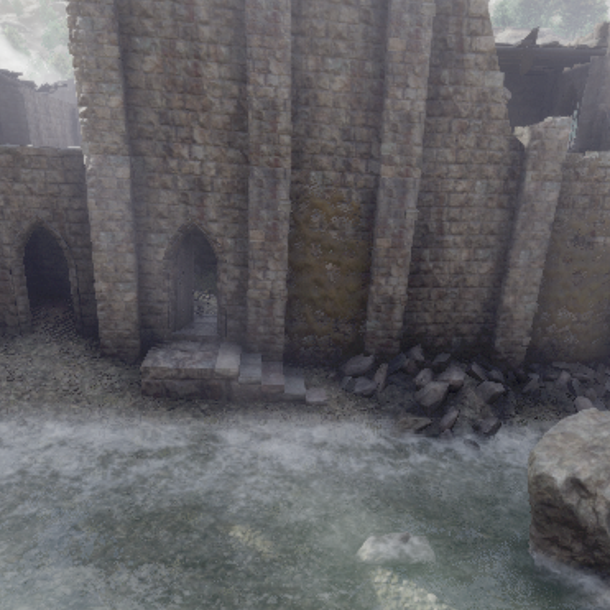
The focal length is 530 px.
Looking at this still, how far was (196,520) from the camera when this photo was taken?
1257cm

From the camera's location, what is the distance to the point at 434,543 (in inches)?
489

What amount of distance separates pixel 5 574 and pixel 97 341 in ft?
32.3

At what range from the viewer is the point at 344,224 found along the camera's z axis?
59.9ft

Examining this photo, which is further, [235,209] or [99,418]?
[235,209]

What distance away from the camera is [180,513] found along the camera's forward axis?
12.7 m

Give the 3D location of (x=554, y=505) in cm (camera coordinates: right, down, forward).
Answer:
(553, 444, 1099)

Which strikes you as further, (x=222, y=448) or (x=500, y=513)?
(x=222, y=448)

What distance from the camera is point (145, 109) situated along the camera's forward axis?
17.0 metres

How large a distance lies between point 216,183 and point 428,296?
8.38 metres

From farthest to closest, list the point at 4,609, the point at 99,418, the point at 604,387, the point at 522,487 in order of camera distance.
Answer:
1. the point at 604,387
2. the point at 99,418
3. the point at 522,487
4. the point at 4,609

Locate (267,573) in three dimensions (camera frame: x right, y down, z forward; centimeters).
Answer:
(-81, 593, 1121)

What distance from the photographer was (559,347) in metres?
20.0

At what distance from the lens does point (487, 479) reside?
15.1 metres

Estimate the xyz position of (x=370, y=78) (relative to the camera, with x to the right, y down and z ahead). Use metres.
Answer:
(2.13, -7.06, 17.10)

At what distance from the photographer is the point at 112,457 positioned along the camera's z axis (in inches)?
570

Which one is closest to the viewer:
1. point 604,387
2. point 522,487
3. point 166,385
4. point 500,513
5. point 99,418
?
point 500,513

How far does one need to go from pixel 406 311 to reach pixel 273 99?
8426 millimetres

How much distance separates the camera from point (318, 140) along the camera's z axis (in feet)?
57.4

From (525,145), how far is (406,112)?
14.4ft

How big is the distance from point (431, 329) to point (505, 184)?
5.68 metres

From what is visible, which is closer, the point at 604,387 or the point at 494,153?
the point at 494,153

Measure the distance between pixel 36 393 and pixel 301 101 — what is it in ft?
40.3
